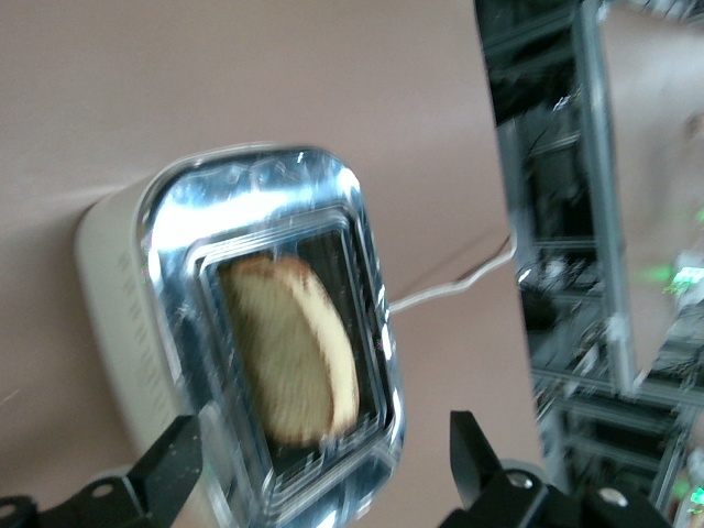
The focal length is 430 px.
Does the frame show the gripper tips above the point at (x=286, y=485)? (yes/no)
Yes.
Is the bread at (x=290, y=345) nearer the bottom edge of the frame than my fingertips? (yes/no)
No.
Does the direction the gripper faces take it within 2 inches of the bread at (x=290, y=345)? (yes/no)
yes
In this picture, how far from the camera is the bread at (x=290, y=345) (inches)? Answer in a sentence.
The bread at (x=290, y=345) sits about 9.0 inches away.
